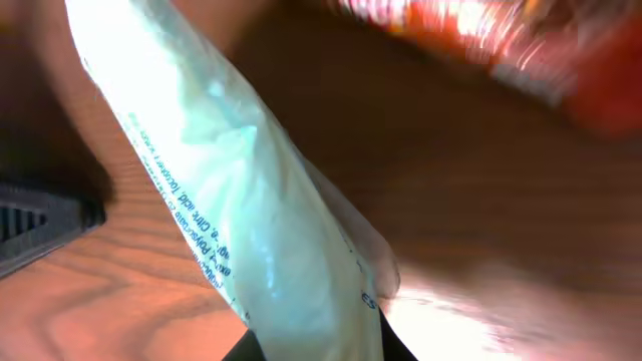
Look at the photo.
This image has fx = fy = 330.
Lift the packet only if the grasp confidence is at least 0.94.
The point at column 185, row 88 is how far from the camera, in inches?
2.8 inches
Tell me the distance from the camera to the pale green-white plastic packet at column 241, row 201. (in inches)
2.6 inches
which is deeper the point at column 87, row 339 or the point at column 404, row 116
the point at column 87, row 339
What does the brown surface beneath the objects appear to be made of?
Wood
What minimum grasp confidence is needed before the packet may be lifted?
0.94
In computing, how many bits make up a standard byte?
A standard byte is made up of eight bits.
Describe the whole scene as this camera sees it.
A pale green-white packet with small dark print runs diagonally across the foreground, over a brown wood-look surface. A blurry, shiny red item with lighter patches sits at the upper right, and a dark object pokes in from the left edge. Dark tips, probably the gripper's, show at the bottom.
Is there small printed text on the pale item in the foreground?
Yes, there is.
